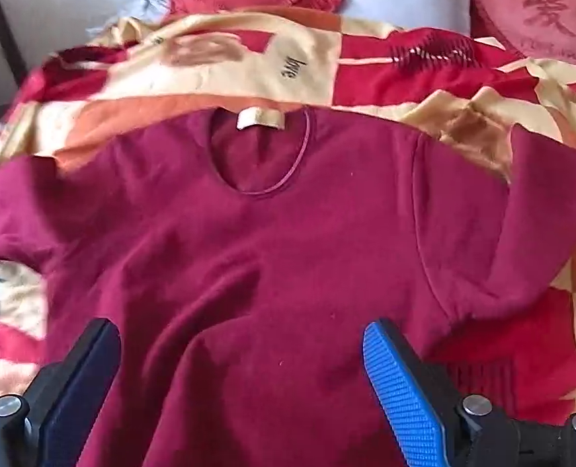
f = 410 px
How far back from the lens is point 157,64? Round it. 51 cm.
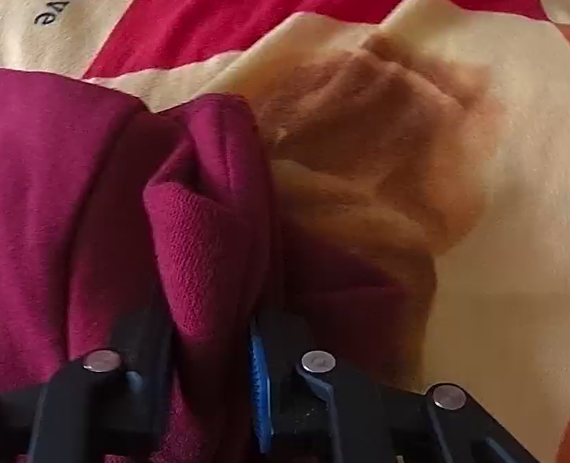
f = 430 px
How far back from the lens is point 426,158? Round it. 16 cm.
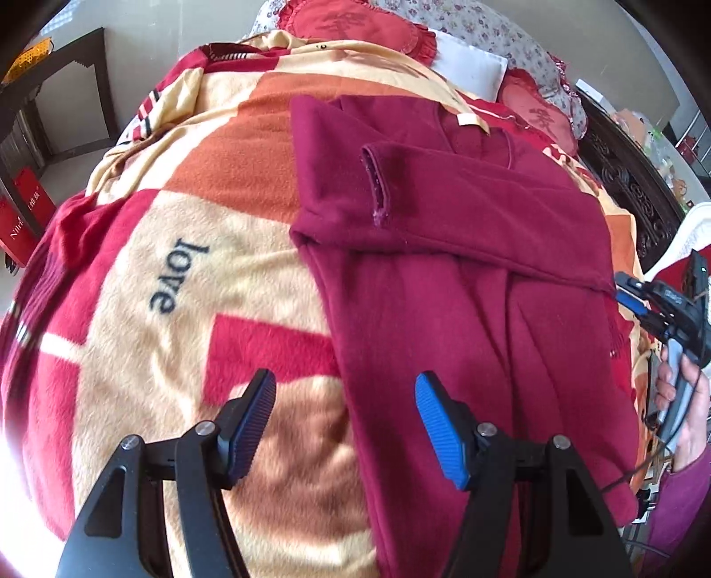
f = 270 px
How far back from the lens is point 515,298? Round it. 20 cm.
